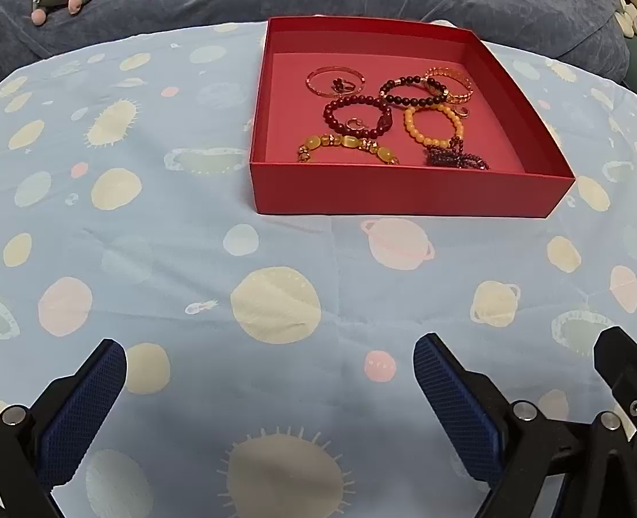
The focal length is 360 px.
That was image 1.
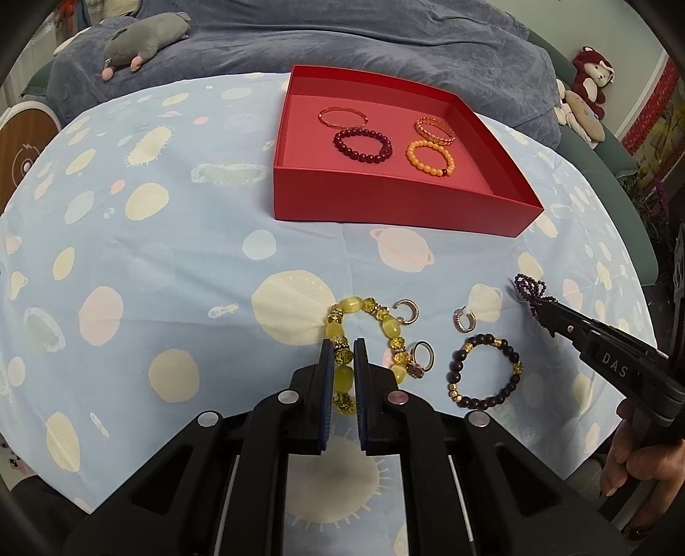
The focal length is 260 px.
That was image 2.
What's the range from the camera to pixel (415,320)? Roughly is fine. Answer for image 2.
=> The camera is 7 inches from pixel (415,320).
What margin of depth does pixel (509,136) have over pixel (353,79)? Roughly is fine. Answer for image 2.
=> It's 4 inches farther away.
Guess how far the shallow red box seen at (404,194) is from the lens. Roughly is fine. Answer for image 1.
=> 9 inches.
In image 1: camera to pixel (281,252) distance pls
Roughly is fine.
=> It's about 9 inches away.
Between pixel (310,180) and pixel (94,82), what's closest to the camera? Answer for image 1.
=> pixel (310,180)
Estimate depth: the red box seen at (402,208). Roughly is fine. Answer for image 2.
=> I'd estimate 7 inches.
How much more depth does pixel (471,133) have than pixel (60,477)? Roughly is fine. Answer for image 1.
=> It's 10 inches deeper.
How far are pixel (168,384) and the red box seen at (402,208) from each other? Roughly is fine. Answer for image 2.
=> Close to 8 inches.
